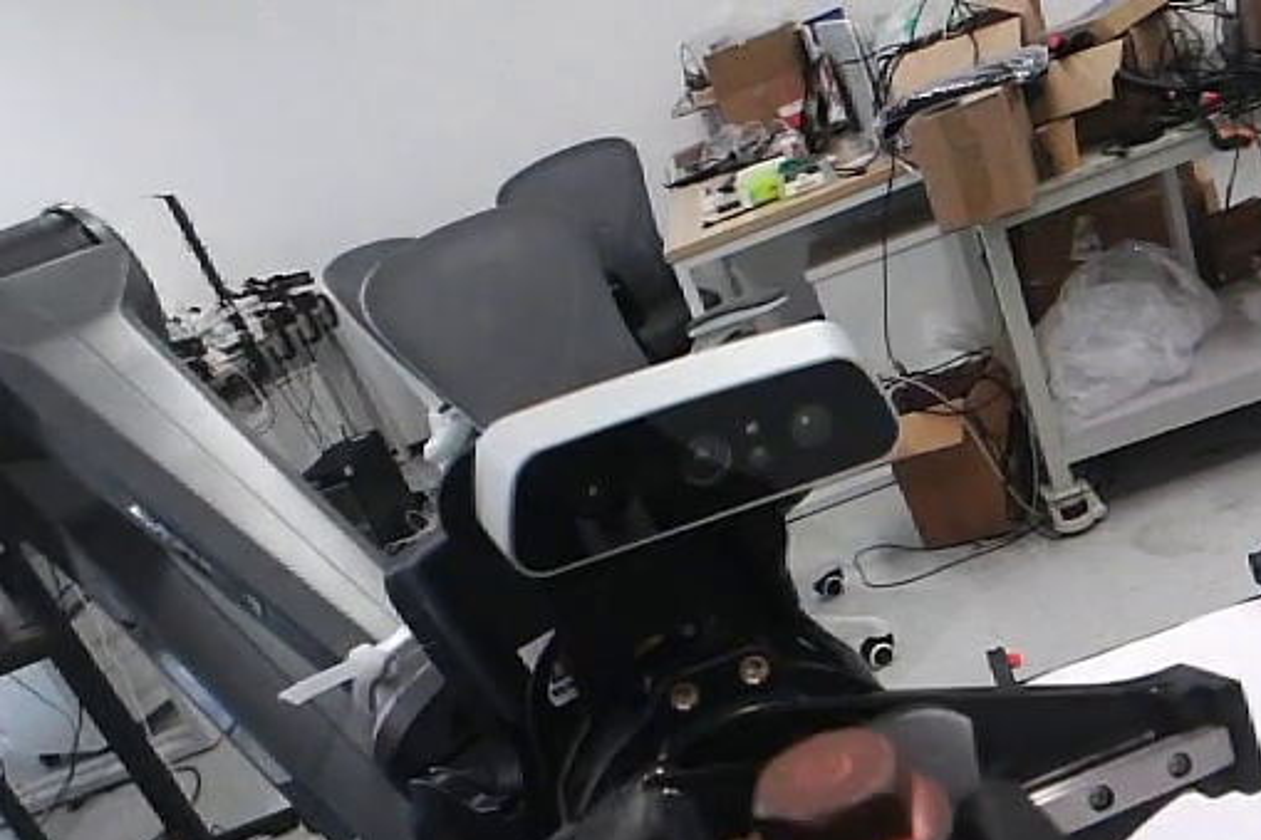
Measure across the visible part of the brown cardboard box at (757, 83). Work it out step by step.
Actual span: about 26.4 cm
Edge pixels: (718, 98), (807, 66)
Span in pixels = sqrt((807 - 718)^2 + (98 - 66)^2) = 95 px
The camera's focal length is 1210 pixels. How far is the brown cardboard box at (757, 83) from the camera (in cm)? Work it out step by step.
Distance from the camera = focal length * actual span / span in pixels = 1210 * 26.4 / 95 = 336.3 cm
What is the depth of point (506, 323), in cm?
223.8
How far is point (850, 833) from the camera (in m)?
0.119
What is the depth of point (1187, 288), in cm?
239.7
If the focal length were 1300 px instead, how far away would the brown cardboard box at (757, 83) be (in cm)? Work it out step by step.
Distance from the camera = focal length * actual span / span in pixels = 1300 * 26.4 / 95 = 361.3 cm
